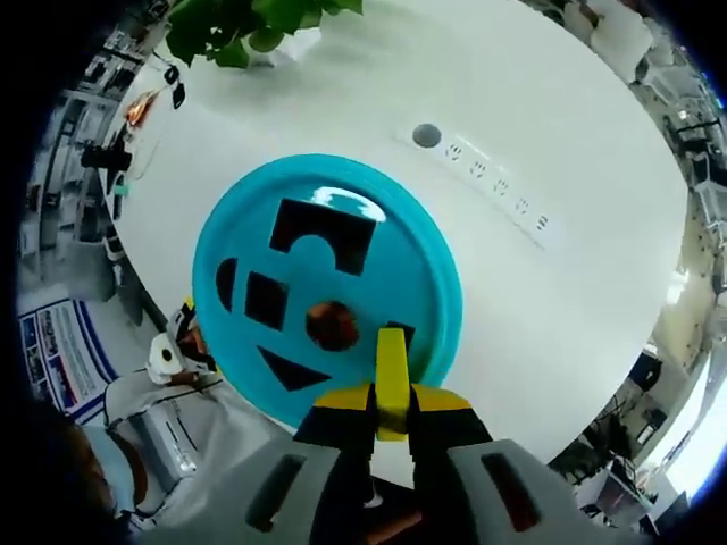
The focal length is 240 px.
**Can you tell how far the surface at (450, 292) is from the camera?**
Seen from the camera, the surface at (450, 292) lies at a depth of 139 millimetres.

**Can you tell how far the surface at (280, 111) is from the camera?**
Seen from the camera, the surface at (280, 111) lies at a depth of 307 millimetres.

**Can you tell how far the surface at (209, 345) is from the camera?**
Seen from the camera, the surface at (209, 345) lies at a depth of 158 millimetres.

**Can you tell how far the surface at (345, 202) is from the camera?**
Seen from the camera, the surface at (345, 202) lies at a depth of 135 millimetres.

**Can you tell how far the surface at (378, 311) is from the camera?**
Seen from the camera, the surface at (378, 311) lies at a depth of 148 millimetres.

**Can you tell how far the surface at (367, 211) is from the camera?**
Seen from the camera, the surface at (367, 211) lies at a depth of 135 millimetres.

